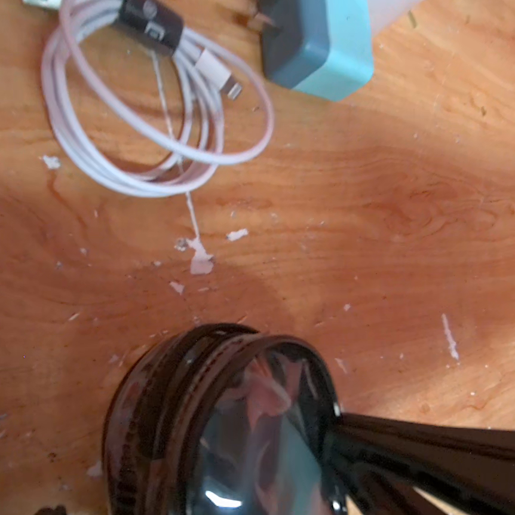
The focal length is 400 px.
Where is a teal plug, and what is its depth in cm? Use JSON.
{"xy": [316, 30], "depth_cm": 15.9}
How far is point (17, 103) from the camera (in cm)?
12.0
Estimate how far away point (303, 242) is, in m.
0.179
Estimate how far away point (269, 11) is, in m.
0.169
